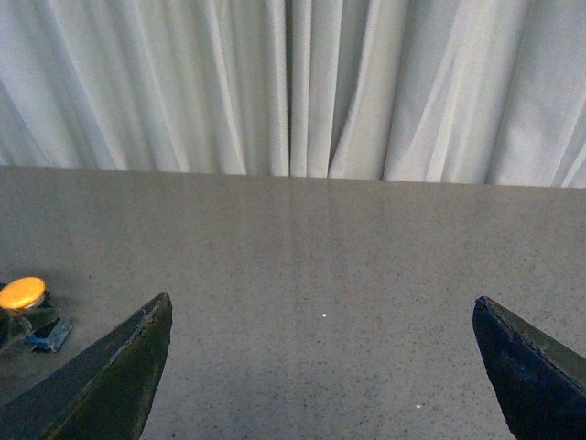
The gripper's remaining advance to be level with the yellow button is 7in.
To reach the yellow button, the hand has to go left.
